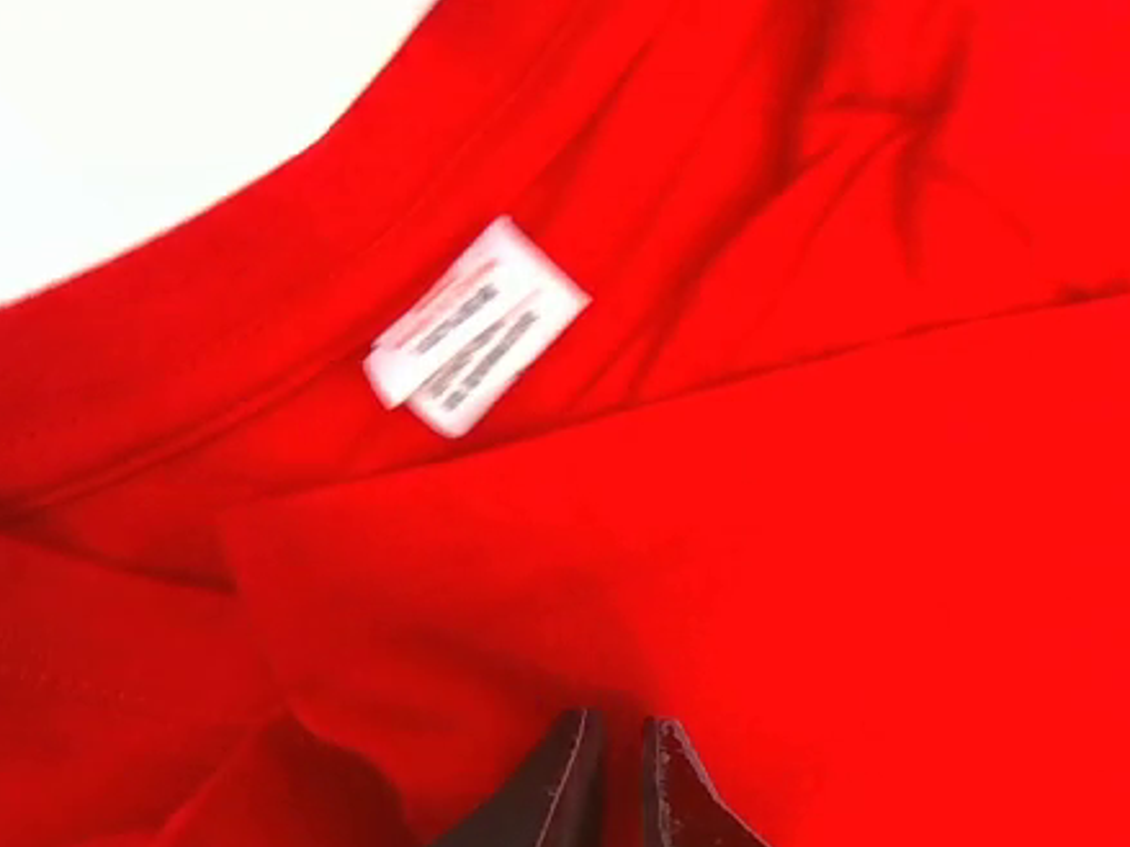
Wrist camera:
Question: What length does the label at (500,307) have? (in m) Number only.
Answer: 0.028

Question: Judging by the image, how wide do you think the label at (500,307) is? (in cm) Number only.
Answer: 1.6

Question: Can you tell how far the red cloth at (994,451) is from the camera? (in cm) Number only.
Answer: 15.8

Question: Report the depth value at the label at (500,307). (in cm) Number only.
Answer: 13.8

